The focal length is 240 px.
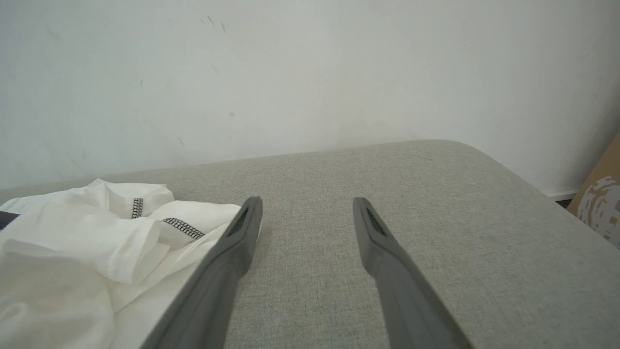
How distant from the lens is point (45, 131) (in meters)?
0.481

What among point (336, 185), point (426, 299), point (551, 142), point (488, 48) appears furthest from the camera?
point (551, 142)

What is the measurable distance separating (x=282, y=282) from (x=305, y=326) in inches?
1.54

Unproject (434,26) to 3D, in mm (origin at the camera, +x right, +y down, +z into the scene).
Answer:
(225, -266, 419)

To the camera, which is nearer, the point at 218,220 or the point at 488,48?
the point at 218,220

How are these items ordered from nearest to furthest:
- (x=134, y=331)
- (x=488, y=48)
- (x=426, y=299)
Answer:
(x=426, y=299) → (x=134, y=331) → (x=488, y=48)

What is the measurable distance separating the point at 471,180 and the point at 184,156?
548 mm

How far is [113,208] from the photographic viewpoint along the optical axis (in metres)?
0.200

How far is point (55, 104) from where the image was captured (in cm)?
45.2

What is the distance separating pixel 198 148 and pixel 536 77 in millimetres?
748

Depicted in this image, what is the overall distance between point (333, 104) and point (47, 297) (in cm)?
46.8

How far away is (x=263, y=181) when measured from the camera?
0.329 metres

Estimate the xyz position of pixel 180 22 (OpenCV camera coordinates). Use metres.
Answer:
(-0.216, -0.256, 0.390)

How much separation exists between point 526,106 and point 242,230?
27.72 inches

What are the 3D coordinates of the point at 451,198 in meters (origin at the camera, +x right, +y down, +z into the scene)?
(0.166, 0.028, 0.275)

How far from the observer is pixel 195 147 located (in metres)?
0.526

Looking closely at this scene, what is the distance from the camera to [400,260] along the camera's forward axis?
0.073 metres

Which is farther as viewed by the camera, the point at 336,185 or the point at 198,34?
the point at 198,34

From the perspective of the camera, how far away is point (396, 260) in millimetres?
73

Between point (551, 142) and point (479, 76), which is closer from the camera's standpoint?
point (479, 76)

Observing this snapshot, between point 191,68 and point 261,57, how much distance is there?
5.22 inches

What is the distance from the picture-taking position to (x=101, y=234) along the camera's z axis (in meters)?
0.165

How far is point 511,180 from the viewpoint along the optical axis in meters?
0.316
